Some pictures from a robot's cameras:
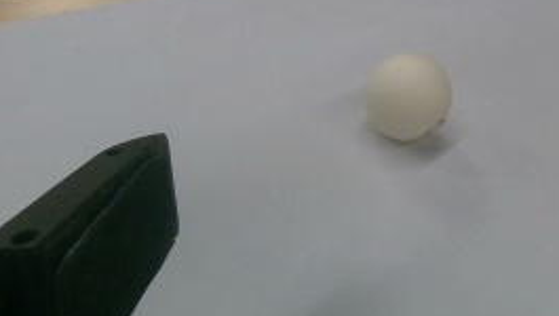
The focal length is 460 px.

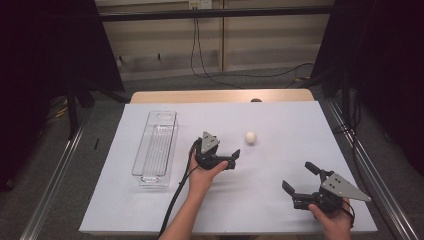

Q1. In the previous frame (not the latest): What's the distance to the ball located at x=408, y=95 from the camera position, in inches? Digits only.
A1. 7.3

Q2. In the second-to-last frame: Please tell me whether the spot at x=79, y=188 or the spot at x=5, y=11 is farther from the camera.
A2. spot at x=5, y=11

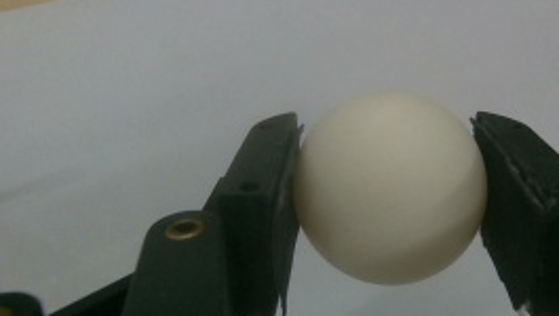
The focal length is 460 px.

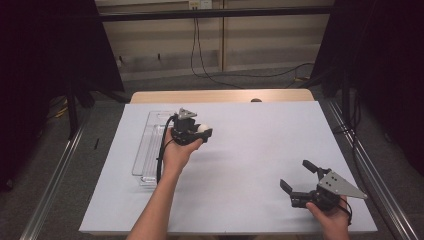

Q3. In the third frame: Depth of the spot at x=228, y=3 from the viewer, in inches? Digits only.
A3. 11.4

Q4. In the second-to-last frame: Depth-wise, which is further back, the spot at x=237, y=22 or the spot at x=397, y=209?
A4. spot at x=237, y=22

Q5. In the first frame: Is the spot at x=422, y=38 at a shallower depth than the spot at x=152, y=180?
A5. No

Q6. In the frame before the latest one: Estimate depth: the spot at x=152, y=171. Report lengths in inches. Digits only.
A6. 8.8

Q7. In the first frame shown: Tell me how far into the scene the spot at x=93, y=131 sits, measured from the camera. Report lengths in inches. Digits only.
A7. 8.4

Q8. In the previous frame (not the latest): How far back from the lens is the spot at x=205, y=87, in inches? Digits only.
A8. 9.9

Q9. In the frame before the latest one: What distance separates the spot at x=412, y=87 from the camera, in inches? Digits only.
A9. 10.1

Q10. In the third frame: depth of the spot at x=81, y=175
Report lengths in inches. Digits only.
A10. 8.7

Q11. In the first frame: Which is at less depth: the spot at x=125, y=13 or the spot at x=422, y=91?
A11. spot at x=422, y=91

